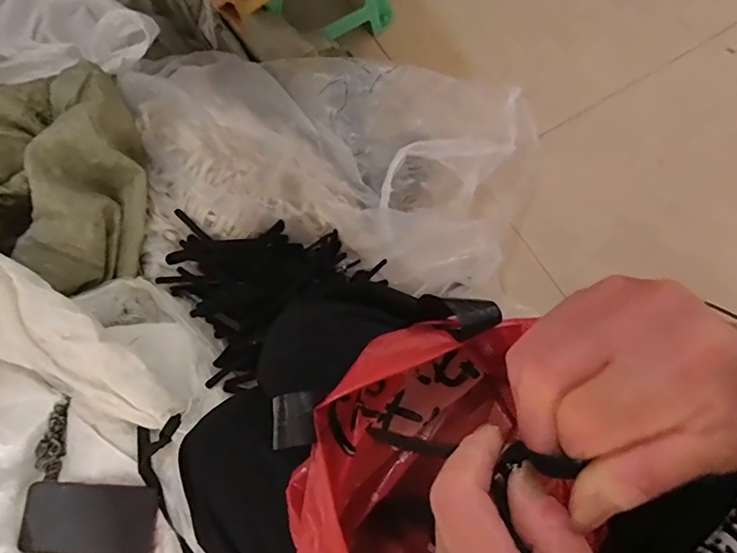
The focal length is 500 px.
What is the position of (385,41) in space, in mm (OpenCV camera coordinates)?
(29, -422, 913)

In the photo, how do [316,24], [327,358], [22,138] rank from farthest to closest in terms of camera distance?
1. [316,24]
2. [22,138]
3. [327,358]

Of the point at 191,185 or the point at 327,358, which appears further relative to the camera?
the point at 191,185

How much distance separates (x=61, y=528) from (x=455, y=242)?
1.972ft

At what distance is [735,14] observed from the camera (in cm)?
88.0

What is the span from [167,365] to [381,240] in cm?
33.3

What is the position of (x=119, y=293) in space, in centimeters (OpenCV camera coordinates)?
(-34.6, 2.3, 67.5)

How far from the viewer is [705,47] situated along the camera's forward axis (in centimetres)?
85.8

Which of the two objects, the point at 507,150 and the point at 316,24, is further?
the point at 316,24

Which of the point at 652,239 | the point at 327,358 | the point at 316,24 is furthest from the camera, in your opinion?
the point at 316,24

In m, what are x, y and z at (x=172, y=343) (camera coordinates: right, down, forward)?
(-0.267, 0.092, 0.664)

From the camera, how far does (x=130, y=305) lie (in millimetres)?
681

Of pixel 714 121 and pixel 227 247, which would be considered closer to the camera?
pixel 227 247

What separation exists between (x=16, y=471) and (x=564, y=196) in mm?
848

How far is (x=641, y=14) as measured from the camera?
0.891 m

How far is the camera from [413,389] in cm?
32.9

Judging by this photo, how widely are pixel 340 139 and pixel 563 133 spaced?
372 millimetres

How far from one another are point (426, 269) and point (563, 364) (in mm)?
536

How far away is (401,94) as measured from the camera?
0.740 metres

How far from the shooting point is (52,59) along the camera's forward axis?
78.5cm

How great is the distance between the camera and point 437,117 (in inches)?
29.48

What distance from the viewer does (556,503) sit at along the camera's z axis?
0.570 ft

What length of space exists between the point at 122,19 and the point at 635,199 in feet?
2.728
